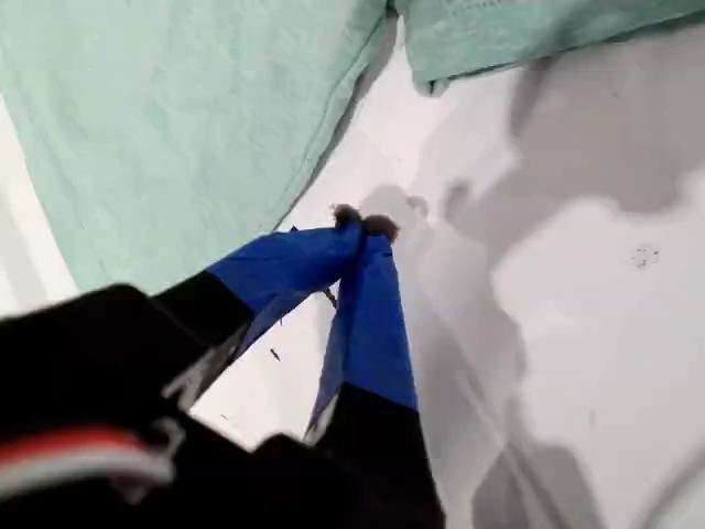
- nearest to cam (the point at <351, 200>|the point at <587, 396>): the point at <587, 396>
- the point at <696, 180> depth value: 5.5 in
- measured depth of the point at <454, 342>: 7.2 in
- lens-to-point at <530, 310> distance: 6.6 in
